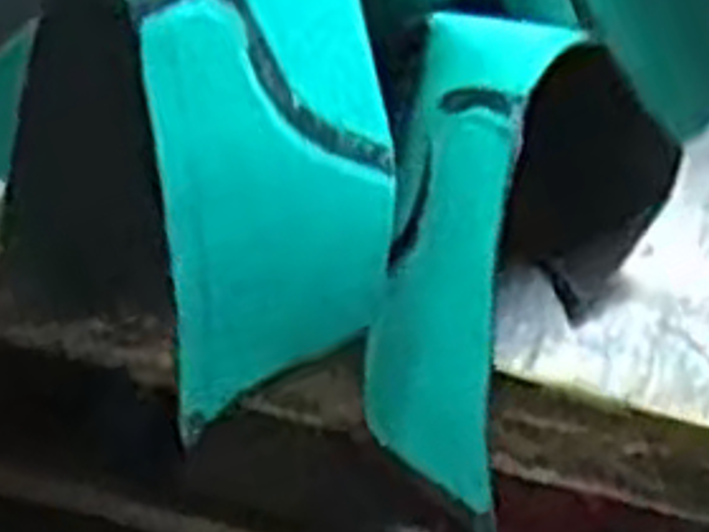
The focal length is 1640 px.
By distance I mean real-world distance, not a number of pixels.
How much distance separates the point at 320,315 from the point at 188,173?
71 mm

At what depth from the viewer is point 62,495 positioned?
110.2 cm

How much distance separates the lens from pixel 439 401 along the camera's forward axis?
566 millimetres

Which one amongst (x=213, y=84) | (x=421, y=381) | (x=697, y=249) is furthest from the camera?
(x=697, y=249)

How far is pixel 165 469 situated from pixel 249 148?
620mm

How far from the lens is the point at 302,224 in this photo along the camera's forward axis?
538 mm

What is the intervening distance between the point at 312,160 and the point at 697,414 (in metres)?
0.180

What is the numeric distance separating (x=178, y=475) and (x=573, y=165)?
560 millimetres

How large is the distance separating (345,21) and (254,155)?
2.32 inches

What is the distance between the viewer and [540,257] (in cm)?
61.9

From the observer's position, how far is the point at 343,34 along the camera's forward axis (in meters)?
0.545

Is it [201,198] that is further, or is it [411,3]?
[411,3]

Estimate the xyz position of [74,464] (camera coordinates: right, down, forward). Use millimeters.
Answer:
(-188, 134, 1102)

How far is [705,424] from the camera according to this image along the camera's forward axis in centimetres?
60.0

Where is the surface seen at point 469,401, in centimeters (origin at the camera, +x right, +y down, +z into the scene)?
(3.9, 4.5, 54.9)

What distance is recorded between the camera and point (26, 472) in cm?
109.7

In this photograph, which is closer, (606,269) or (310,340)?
(310,340)

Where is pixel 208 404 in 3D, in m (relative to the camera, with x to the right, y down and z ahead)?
(-0.048, 0.046, 0.541)

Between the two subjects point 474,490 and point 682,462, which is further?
point 682,462

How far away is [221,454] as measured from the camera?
1.107 m

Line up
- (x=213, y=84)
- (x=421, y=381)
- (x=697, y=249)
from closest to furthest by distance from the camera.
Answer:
(x=213, y=84), (x=421, y=381), (x=697, y=249)

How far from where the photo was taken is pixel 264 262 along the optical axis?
53.6cm

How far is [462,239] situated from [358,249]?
0.036 m
